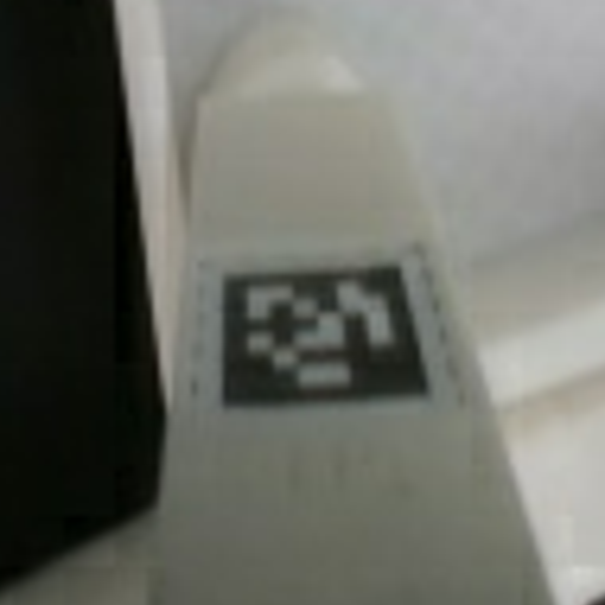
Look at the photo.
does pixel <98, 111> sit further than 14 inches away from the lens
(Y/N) N
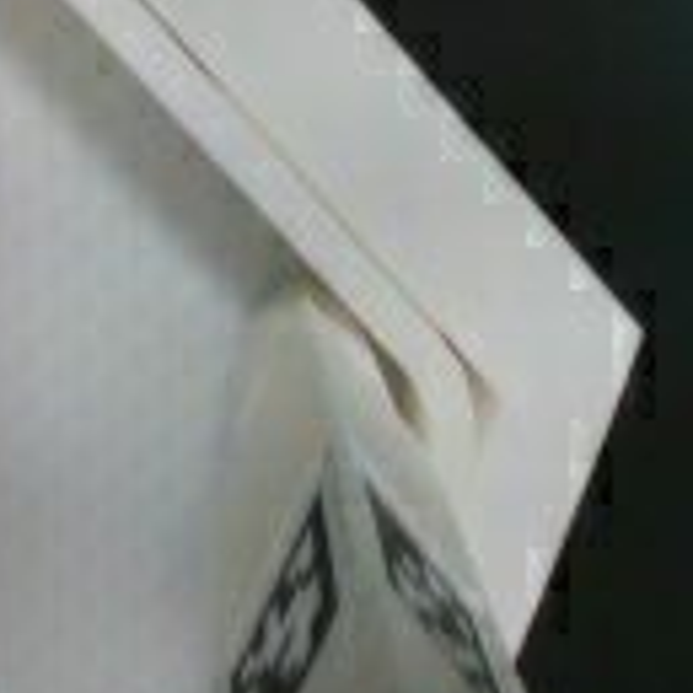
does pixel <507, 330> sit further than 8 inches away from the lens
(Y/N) N
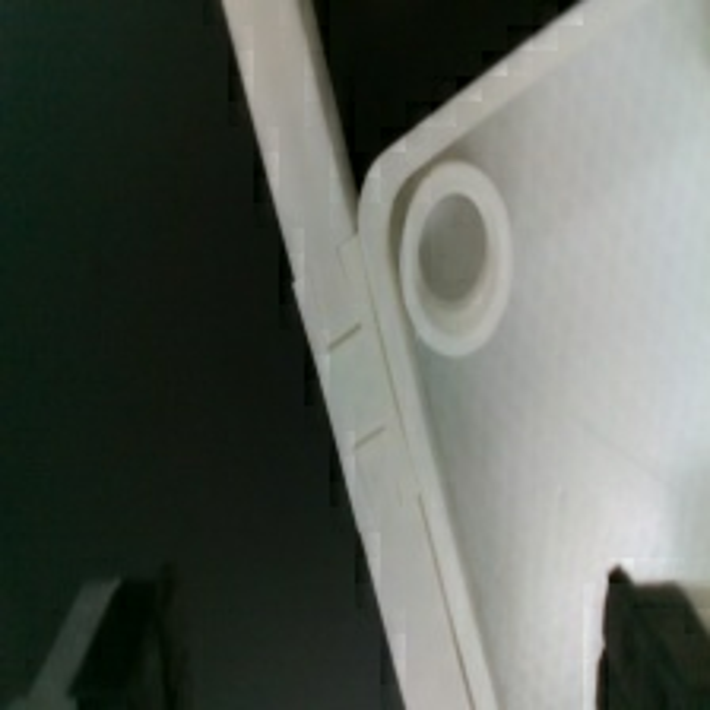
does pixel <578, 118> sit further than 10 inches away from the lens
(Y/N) N
